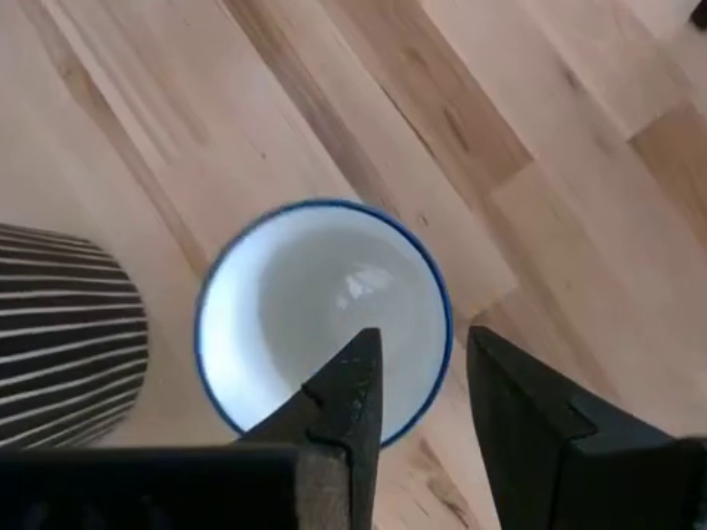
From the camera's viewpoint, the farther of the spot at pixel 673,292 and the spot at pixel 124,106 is the spot at pixel 124,106.
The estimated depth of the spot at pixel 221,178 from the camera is 0.275 metres.
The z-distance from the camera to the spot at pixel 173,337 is 0.274 metres.
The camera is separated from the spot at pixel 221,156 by 0.275 metres.
